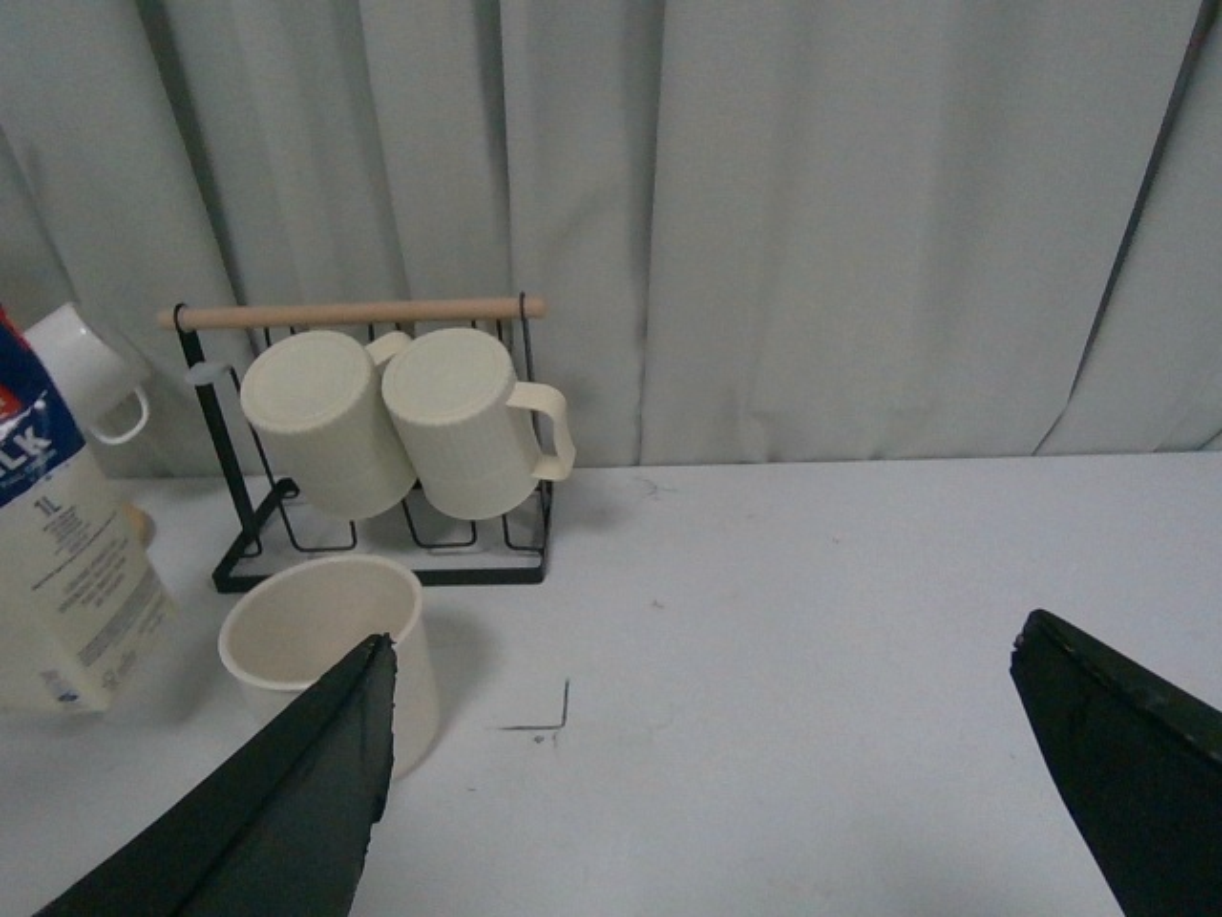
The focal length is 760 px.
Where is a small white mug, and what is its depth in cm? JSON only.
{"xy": [312, 402], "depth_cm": 42.0}
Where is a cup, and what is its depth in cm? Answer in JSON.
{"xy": [461, 405], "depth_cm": 41.9}
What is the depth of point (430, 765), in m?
0.393
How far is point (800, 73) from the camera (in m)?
0.461
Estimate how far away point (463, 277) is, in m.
0.527
